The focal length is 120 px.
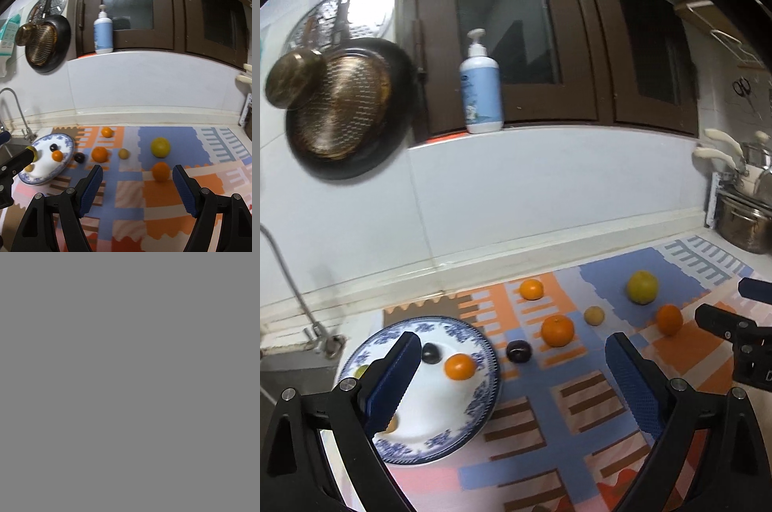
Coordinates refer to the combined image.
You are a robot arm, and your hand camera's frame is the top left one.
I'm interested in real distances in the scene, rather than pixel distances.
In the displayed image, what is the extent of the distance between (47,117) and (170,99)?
50.5 cm

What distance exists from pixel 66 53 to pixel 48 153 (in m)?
0.32

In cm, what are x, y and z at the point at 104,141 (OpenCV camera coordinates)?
(-6.4, 4.6, 35.3)

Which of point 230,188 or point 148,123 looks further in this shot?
point 148,123

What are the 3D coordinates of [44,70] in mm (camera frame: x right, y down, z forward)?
(-300, -205, 331)

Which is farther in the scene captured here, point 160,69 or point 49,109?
point 49,109

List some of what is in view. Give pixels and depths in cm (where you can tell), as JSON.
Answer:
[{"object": "yellow-green apple", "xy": [160, 147], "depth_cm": 26.3}, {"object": "rack", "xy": [245, 109]}, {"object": "small tan fruit", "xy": [123, 153], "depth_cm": 28.1}, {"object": "curved tap", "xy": [19, 108]}, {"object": "blue-and-white plate", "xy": [64, 164], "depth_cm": 26.5}, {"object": "dark plum", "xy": [53, 147], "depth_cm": 30.9}]

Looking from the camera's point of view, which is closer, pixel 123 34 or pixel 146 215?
pixel 146 215

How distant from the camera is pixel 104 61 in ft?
1.10

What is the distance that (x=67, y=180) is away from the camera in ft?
0.78

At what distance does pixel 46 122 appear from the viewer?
0.46 metres

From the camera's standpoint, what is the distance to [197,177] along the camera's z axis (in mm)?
215

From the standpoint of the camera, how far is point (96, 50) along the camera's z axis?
33.0 cm

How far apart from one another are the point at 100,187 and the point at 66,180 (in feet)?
0.29

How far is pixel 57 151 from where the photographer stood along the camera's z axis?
0.28m

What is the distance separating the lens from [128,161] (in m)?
0.28

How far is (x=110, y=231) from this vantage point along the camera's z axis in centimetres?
14.2

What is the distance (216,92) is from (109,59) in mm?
391
